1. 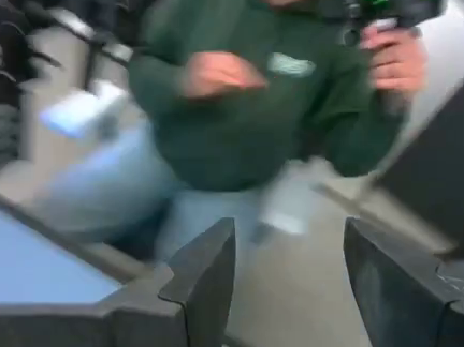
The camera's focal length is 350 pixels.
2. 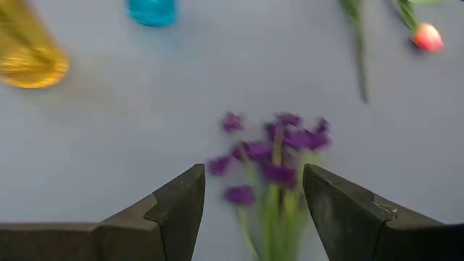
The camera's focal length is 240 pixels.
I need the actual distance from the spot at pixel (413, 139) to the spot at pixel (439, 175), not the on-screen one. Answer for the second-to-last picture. approx. 0.28 m
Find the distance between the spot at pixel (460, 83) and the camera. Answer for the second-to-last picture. approx. 1.90 m
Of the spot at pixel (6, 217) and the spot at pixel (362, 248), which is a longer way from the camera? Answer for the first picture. the spot at pixel (6, 217)
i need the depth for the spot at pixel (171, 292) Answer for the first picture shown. approx. 0.06 m
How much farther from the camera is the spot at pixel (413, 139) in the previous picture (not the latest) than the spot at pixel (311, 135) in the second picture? 1.92 m
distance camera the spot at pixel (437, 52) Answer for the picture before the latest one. approx. 1.91 m
